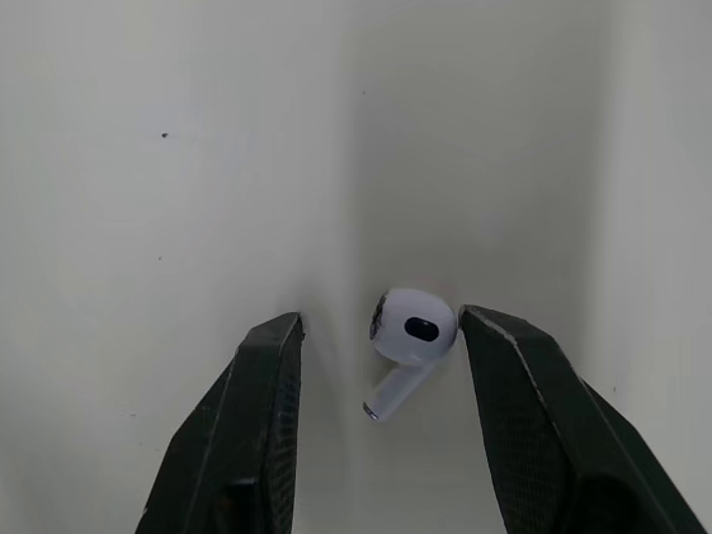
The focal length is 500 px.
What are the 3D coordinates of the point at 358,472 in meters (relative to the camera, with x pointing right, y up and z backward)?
(0.001, -0.045, -0.108)

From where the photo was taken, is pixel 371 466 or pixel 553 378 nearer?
pixel 553 378

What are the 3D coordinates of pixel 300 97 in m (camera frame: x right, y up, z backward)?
(-0.010, 0.031, -0.091)

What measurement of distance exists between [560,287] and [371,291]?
0.039 meters

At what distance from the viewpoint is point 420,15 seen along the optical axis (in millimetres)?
88

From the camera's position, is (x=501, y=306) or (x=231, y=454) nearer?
(x=231, y=454)

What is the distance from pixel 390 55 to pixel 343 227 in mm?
33

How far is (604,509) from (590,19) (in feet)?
0.263

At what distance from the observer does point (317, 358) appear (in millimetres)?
104

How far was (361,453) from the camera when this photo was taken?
108 mm

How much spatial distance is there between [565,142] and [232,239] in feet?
0.219

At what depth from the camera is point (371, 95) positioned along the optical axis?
0.092 metres

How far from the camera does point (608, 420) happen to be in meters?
0.064

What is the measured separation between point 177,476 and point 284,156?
0.193 feet

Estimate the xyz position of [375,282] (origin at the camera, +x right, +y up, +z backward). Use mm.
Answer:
(4, -3, -101)

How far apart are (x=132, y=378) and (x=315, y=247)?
0.050m

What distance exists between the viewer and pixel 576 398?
0.066m

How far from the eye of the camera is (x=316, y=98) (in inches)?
3.60

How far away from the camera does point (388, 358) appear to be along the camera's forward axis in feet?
0.342

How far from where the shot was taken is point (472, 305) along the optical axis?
98 mm
